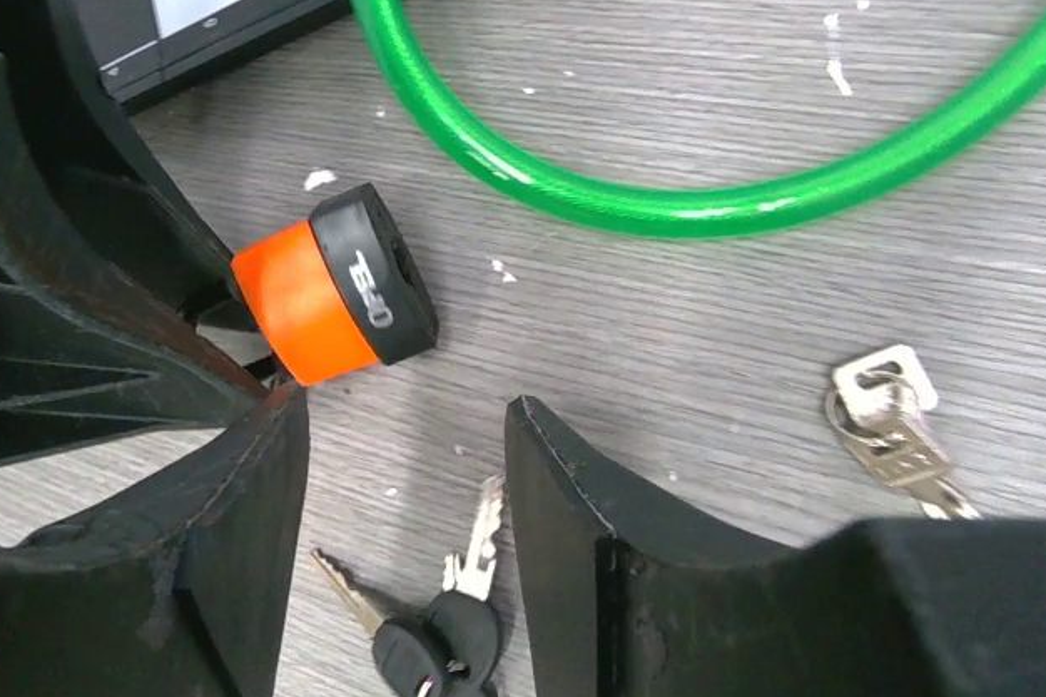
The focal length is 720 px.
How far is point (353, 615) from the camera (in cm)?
20.7
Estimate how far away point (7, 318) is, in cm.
14.9
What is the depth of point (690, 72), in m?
0.188
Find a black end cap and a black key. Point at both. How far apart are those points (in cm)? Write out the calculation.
Black end cap: at (365, 251), depth ≈ 18.3 cm
Black key: at (462, 620), depth ≈ 18.8 cm
Gap across the image ≈ 9.9 cm
Depth gap = 18.8 − 18.3 = 0.5 cm
Total distance = √(gap across the image² + depth gap²) = √(9.9² + 0.5²) = 9.9 cm
